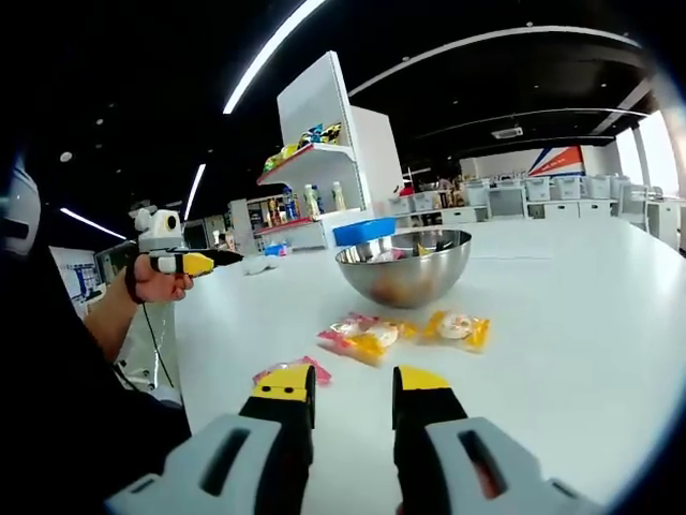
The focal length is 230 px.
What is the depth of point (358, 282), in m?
0.281
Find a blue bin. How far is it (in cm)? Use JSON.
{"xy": [351, 235], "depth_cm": 102.5}
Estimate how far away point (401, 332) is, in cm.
24.1
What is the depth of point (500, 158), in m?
5.705
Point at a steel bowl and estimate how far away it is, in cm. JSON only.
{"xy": [411, 268], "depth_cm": 23.6}
